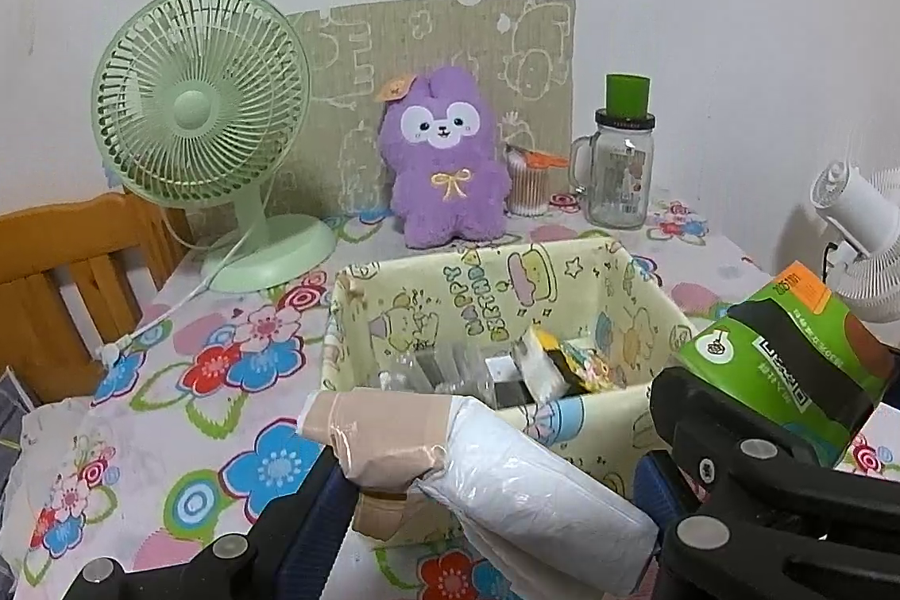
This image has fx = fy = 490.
[request] For a two-finger grasp, how wide is the purple plush bunny in cm? A rough figure will do. Use a full sentence.
[reply] The width across the purple plush bunny works out to 12 centimeters.
[request] So how far is the green fan seen at 199,96 from the white fan seen at 896,222 in cm? A rough figure will do. Use a full sentence.
[reply] As the crow flies, the green fan seen at 199,96 to the white fan seen at 896,222 is 94 centimeters.
